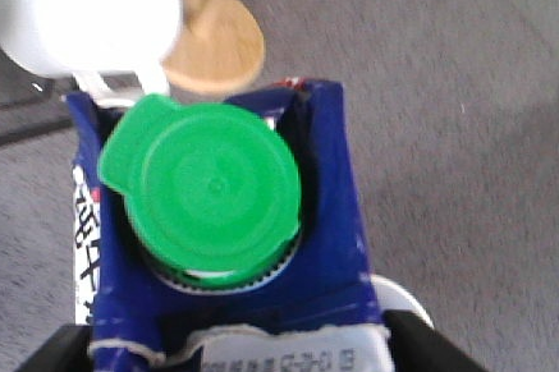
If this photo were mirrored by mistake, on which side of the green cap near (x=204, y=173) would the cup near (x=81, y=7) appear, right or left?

right

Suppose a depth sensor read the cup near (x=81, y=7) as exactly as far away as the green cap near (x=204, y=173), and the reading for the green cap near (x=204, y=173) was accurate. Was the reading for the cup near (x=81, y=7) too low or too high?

too low

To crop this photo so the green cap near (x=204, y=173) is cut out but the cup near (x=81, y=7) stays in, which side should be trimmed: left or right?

right

